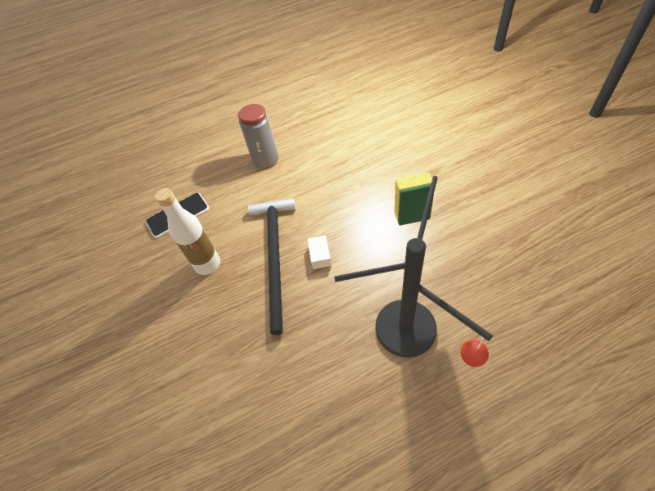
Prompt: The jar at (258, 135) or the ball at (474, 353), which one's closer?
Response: ball

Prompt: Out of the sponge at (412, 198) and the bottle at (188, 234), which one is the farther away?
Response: bottle

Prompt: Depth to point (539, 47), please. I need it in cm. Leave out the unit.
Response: 126.4

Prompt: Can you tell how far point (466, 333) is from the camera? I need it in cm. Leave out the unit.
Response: 77.1

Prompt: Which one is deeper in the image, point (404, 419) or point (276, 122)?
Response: point (276, 122)

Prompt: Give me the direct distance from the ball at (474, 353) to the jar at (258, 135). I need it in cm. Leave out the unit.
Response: 68.8

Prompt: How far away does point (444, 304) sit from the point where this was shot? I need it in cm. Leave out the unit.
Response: 60.0

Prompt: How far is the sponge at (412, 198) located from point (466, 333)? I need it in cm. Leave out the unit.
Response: 28.6

